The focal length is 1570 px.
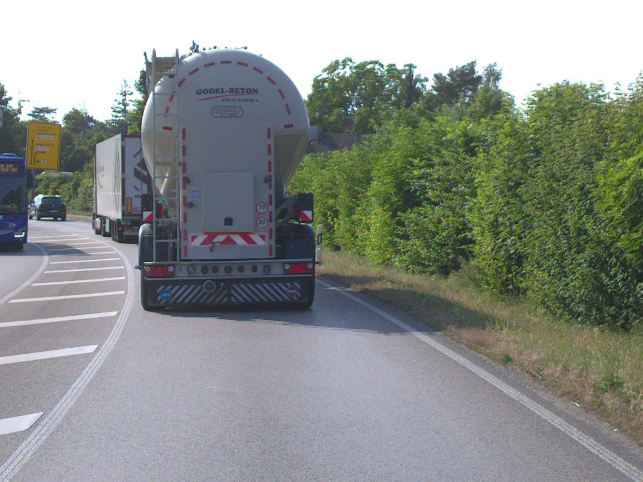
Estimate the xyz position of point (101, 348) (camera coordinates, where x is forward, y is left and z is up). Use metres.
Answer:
(16.77, 2.34, -1.14)

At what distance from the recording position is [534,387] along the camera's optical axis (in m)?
13.5

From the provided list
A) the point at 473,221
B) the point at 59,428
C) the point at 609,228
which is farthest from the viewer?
the point at 473,221

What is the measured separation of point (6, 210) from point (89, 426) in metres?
40.1

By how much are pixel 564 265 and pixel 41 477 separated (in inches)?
530

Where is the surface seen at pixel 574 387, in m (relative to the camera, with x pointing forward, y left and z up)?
(12.82, -2.07, -1.19)

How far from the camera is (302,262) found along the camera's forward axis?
22.0 meters

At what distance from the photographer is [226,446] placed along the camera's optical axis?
33.0ft

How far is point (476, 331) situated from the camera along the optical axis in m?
18.5

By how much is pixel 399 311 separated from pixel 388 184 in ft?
64.1

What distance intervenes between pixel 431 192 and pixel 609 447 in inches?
962

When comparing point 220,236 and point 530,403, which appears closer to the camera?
point 530,403

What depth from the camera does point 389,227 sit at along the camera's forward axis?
38.7 metres

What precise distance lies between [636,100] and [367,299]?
5.34m

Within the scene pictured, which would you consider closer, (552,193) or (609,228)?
(609,228)

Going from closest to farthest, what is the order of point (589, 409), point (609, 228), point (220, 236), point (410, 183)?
point (589, 409), point (609, 228), point (220, 236), point (410, 183)

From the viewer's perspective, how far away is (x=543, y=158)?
84.0 ft

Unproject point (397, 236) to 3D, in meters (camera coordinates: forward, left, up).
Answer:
(36.45, -1.76, 0.10)

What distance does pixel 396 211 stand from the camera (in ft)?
120

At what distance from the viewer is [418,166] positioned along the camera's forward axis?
117 feet

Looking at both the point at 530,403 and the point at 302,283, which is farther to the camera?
the point at 302,283

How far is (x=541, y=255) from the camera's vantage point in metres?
23.2

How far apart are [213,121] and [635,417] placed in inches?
477
